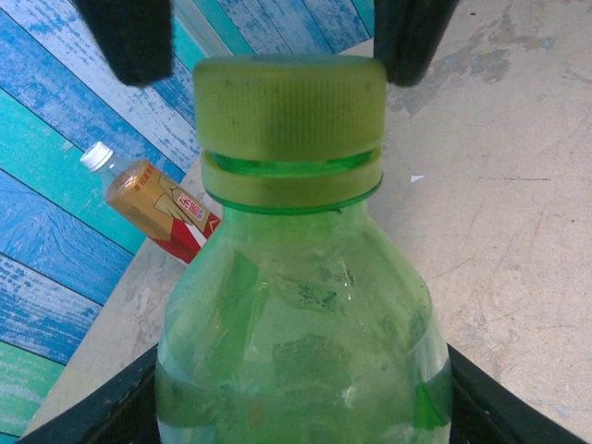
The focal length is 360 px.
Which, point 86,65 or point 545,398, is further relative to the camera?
point 86,65

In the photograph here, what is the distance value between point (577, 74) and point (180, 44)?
0.689 metres

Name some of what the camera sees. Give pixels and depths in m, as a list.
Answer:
- green bottle (296, 333): 0.055 m
- wall planks (55, 186): 0.543 m

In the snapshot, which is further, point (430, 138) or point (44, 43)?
point (44, 43)

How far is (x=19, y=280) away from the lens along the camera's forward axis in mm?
497

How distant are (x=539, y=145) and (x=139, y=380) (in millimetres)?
334

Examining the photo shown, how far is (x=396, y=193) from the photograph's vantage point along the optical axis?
1.153 feet

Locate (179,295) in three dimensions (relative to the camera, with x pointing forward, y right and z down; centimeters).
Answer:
(7.1, -2.3, 1.4)

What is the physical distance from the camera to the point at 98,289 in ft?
1.877

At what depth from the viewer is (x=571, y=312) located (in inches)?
8.32

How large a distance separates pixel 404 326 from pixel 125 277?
1.959 ft

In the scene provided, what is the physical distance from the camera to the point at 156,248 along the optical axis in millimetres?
574

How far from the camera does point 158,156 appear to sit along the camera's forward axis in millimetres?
678

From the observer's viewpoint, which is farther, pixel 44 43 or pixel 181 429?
pixel 44 43

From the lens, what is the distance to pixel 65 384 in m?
0.480

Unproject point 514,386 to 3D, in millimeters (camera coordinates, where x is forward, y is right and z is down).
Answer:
(205, 125, 94)

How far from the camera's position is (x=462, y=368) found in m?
0.067

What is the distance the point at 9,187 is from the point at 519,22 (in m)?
0.686
